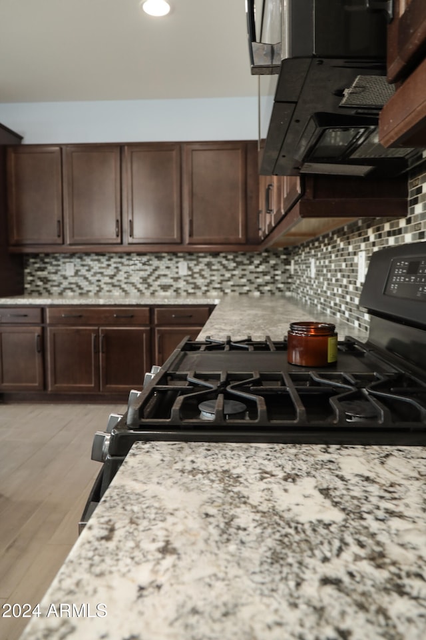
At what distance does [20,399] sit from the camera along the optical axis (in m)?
3.77

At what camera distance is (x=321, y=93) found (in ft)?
2.88

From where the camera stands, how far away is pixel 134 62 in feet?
10.8

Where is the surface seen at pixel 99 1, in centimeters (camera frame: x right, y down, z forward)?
(-63, -178, 257)

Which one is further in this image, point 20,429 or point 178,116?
point 178,116

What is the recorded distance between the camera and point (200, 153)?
3842mm

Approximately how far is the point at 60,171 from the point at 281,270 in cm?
209

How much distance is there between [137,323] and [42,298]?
2.78 ft

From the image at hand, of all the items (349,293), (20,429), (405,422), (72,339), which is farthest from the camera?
(72,339)

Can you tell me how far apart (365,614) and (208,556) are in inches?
4.7

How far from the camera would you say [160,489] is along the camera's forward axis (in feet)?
1.59

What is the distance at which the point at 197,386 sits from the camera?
881 millimetres

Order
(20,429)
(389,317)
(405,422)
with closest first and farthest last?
1. (405,422)
2. (389,317)
3. (20,429)

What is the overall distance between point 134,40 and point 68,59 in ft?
1.83

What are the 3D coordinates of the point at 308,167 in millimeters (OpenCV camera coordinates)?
(287, -460, 1385)

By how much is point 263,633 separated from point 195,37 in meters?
3.35

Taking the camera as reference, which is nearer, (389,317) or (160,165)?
(389,317)

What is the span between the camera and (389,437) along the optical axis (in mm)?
613

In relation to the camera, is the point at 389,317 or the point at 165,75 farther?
the point at 165,75

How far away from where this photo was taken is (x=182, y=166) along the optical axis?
3.86 metres

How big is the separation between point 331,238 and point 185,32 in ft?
5.50

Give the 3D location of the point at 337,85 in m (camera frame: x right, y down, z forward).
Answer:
(0.23, -0.42, 0.83)

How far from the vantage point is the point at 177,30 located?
289cm
